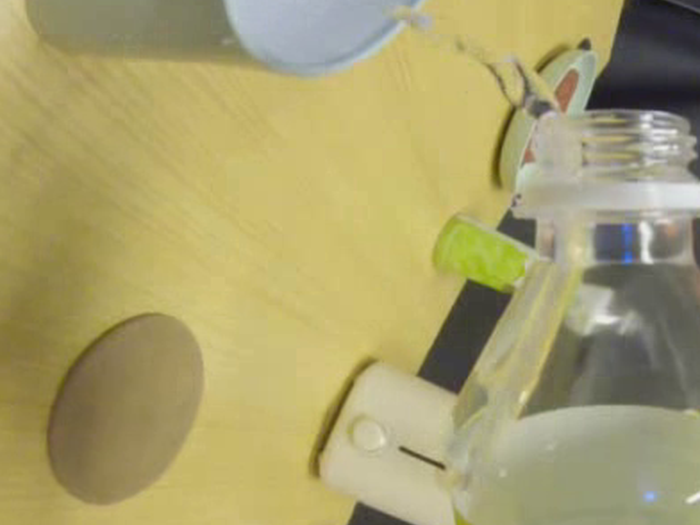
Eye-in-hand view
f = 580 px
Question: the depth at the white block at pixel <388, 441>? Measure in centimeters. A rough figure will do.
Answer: 47 cm

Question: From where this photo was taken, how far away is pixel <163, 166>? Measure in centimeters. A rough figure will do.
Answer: 25 cm

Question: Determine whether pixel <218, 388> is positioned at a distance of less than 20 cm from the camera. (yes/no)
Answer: no

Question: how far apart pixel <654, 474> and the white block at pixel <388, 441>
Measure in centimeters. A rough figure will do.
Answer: 42 cm

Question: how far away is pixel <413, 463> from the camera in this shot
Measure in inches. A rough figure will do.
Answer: 18 in

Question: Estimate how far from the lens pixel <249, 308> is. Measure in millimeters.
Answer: 387 mm

